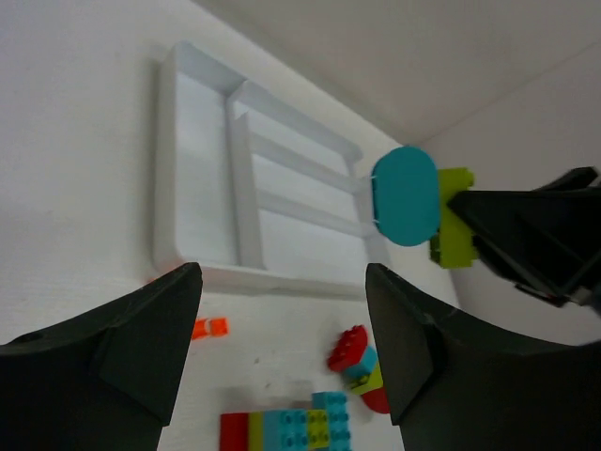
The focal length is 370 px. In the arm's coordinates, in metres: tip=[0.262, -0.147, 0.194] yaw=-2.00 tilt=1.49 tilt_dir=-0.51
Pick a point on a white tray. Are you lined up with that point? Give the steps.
White tray: at (245, 223)
Going straight down, the gripper lands at: (114, 358)
Offset right in the image ≈ 0.093 m
Offset up in the image ≈ 0.153 m
Image right, in the arm's axes = (cos(yaw), sin(yaw)) = (cos(-2.00), sin(-2.00)) = (-0.416, -0.909)
Image up, in the arm's axes = (-sin(yaw), cos(yaw)) = (0.909, -0.416)
Move = offset right · image right + offset up · image up = 0.093 · (-0.416, -0.909) + 0.153 · (0.909, -0.416) = (0.100, -0.148) m
Goal = tip + move = (0.262, -0.147) + (0.100, -0.148) = (0.362, -0.295) m
Distance to move = √(0.100² + (-0.148)²) = 0.179 m
Lined up (within 0.02 m)? 0.179 ≥ 0.02, so no
